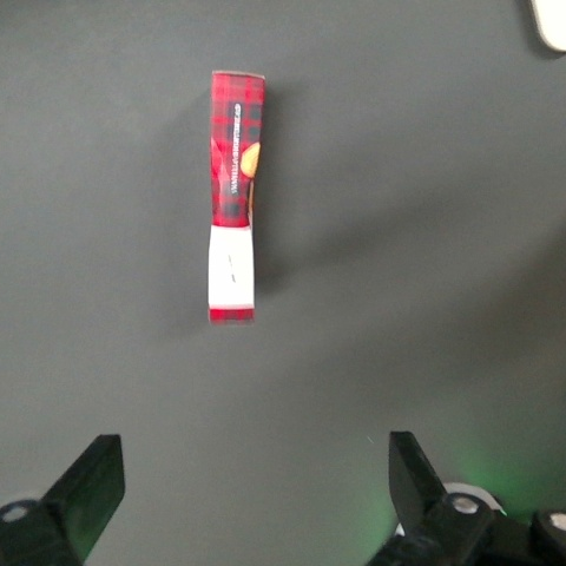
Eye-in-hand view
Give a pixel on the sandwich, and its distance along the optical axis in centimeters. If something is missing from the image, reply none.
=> none
I'd like the distance from the camera to the red cookie box. Measure in centimeters. No need to be exact. Leave out the unit. If something is missing from the image, reply none.
=> 37
